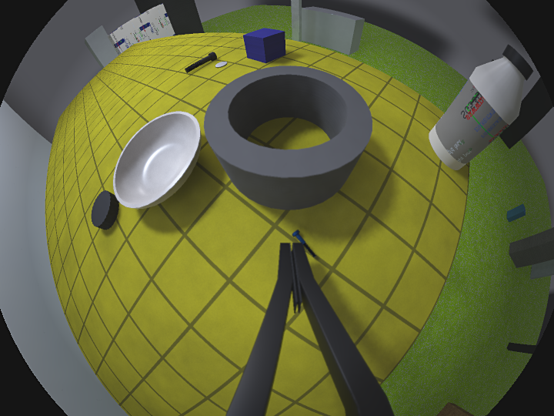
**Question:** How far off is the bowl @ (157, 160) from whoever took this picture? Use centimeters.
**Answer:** 14.9 cm

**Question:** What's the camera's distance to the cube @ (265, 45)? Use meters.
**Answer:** 0.172 m

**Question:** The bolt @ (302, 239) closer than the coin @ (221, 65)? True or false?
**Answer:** True

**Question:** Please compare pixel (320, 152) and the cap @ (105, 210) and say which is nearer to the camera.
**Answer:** Pixel (320, 152)

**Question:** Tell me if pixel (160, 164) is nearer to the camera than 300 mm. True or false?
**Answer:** True

